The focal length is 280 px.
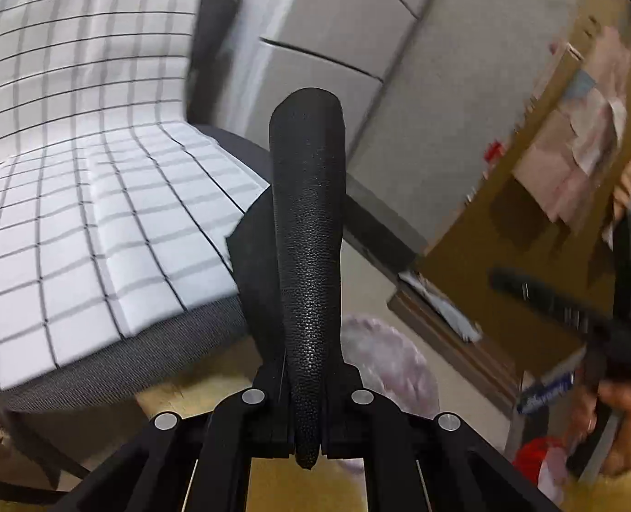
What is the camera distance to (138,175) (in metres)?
0.24

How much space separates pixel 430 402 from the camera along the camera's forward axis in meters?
0.21

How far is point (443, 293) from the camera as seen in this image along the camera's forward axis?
37.40 inches

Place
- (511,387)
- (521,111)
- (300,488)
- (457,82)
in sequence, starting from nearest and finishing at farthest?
(300,488), (521,111), (457,82), (511,387)

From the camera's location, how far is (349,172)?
3.503 feet

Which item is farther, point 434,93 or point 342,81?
point 434,93

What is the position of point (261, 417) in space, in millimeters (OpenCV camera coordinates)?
(-15, 46, 70)

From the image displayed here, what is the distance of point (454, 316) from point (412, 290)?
194 millimetres

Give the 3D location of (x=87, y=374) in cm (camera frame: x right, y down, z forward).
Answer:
(-12.6, 6.4, 10.7)

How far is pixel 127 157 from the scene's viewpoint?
0.859 ft

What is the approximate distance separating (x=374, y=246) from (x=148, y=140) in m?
0.94

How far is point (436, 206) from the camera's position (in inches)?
36.10

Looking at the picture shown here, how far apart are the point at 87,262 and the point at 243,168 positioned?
0.20 metres

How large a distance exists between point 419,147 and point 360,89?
301mm

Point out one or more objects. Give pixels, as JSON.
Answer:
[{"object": "black wrapper", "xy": [308, 235]}]

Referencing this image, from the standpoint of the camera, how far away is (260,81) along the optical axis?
0.46 metres

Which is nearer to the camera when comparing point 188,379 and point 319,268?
point 319,268

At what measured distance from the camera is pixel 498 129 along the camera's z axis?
686 millimetres
